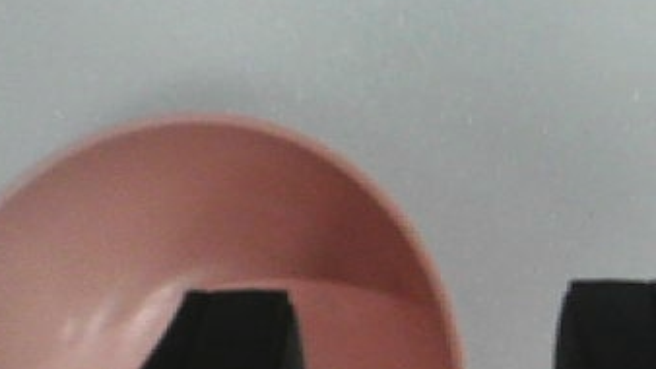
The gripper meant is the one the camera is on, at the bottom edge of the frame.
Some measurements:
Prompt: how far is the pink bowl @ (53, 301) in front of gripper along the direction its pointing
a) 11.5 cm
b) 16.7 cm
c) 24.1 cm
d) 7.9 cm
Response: a

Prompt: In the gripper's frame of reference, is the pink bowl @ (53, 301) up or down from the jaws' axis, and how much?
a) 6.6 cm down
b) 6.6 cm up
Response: a

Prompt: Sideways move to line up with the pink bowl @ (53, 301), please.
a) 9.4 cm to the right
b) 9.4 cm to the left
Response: b

